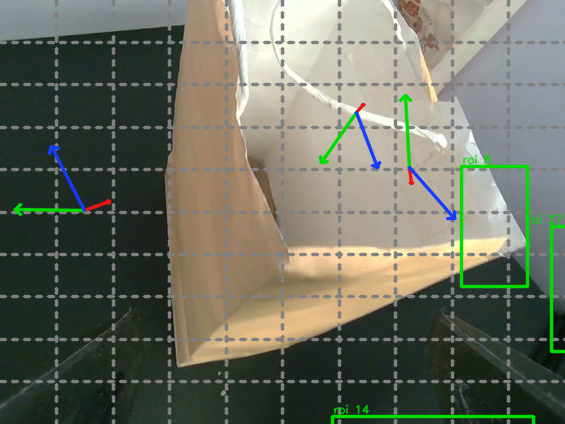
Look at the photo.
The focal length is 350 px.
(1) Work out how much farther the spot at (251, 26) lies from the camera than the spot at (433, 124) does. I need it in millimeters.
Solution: 61 millimetres
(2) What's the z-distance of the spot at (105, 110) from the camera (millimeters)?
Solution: 419 millimetres
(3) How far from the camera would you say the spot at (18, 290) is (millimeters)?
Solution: 301 millimetres
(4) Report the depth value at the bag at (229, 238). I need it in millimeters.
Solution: 150 millimetres
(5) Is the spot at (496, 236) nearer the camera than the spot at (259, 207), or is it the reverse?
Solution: the spot at (259, 207)
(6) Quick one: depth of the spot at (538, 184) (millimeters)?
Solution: 529 millimetres
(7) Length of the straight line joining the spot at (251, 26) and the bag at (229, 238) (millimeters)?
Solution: 186 millimetres
